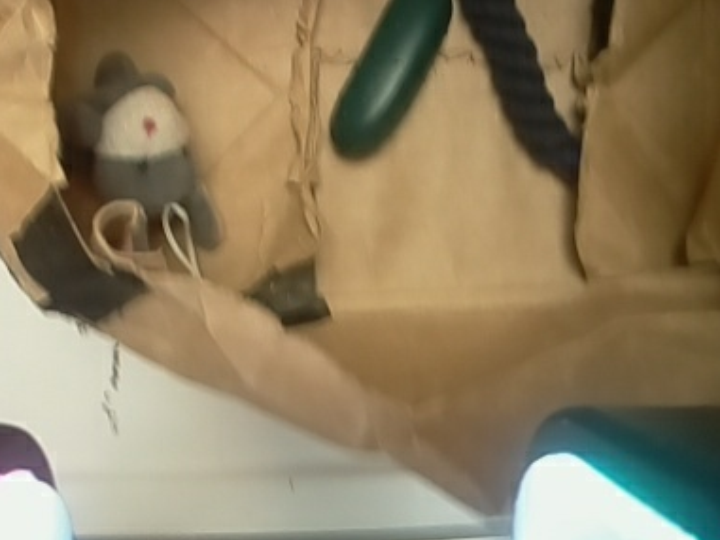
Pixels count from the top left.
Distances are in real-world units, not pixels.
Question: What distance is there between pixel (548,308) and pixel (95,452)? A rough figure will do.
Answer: 0.19 metres

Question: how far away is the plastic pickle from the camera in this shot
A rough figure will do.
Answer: 0.22 metres

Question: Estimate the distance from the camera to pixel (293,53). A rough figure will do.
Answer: 0.24 metres

